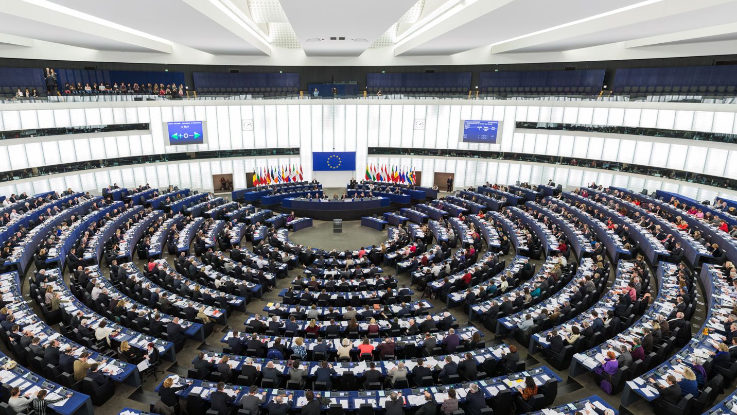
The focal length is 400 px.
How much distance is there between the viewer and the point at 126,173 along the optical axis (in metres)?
31.2

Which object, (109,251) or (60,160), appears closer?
(109,251)

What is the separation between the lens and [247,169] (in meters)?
35.3

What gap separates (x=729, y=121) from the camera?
25.2 metres

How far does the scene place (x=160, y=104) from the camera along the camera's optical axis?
31.0 meters

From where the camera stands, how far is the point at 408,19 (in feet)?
87.1

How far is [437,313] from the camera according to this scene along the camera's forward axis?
47.8ft

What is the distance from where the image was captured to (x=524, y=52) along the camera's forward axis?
3470 cm

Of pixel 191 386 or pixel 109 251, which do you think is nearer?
pixel 191 386

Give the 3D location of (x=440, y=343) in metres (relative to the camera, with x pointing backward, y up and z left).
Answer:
(-12.25, -4.03, -2.09)

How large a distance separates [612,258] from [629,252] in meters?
1.19

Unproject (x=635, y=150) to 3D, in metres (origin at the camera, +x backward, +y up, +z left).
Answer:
(-29.87, 4.14, -18.98)

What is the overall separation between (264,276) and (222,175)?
20813 mm

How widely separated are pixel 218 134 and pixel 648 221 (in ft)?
100

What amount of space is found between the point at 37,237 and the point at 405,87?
31898mm

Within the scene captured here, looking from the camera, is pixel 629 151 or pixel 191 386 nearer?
pixel 191 386

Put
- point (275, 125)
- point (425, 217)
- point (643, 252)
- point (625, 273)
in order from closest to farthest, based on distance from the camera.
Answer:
point (625, 273), point (643, 252), point (425, 217), point (275, 125)

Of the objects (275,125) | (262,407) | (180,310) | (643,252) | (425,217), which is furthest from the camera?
(275,125)

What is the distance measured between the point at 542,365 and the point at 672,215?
15102 millimetres

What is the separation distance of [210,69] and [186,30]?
53.4 ft

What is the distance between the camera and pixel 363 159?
1466 inches

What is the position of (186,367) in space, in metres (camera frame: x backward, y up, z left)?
(-11.87, -4.81, 5.51)

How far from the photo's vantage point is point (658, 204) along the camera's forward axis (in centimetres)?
2413
